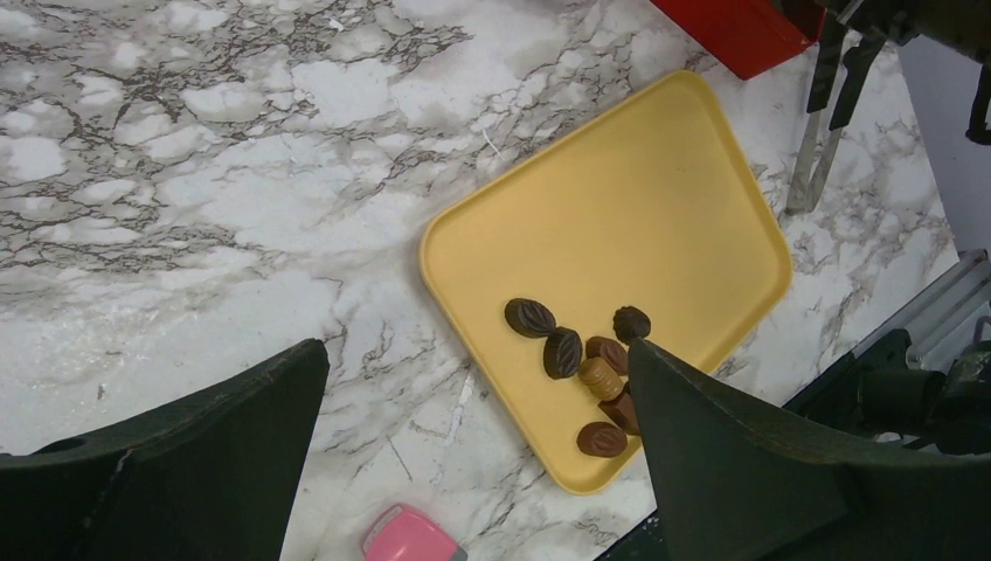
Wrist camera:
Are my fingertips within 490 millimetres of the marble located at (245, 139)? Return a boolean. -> True
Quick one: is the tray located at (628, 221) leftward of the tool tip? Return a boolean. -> False
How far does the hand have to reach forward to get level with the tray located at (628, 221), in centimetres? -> About 21.0 centimetres
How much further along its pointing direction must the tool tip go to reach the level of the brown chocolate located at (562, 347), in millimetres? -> About 108 millimetres
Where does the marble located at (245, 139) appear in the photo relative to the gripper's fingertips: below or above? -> Above
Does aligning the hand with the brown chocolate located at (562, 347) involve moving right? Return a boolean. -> True
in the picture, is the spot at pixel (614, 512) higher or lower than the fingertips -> Lower
